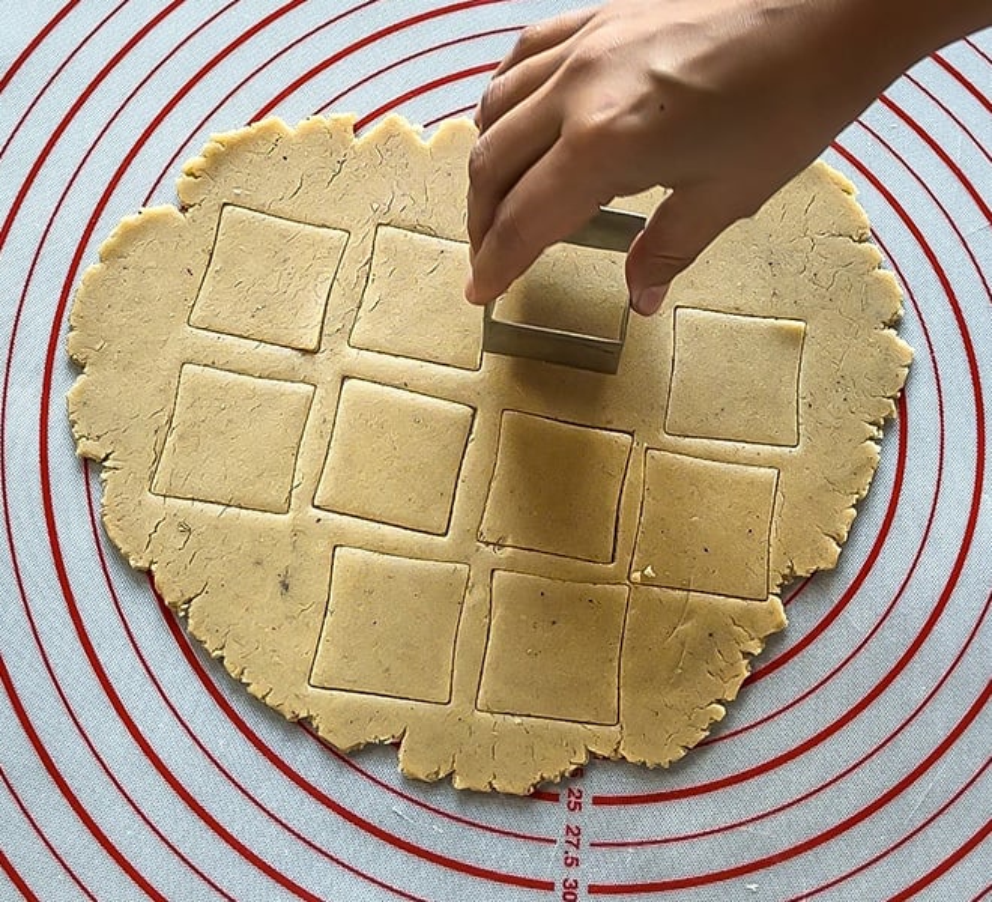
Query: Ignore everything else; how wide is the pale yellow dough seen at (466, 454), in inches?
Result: The pale yellow dough seen at (466, 454) is approximately 8.5 inches in width.
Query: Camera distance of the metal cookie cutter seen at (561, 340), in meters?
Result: Seen from the camera, the metal cookie cutter seen at (561, 340) lies at a depth of 0.457 meters.
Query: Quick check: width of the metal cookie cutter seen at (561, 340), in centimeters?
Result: A gripper closing on the metal cookie cutter seen at (561, 340) needs an opening of about 3.6 centimeters.
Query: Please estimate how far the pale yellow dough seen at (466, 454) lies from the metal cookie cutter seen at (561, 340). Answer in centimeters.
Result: The 3D distance between the pale yellow dough seen at (466, 454) and the metal cookie cutter seen at (561, 340) comes to 4.1 centimeters.
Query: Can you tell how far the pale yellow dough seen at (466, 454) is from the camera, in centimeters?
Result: From where the picture was taken, the pale yellow dough seen at (466, 454) is about 46.6 centimeters away.
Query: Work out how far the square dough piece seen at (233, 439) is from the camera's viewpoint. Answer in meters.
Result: Relative to the camera, the square dough piece seen at (233, 439) sits at a depth of 0.464 meters.
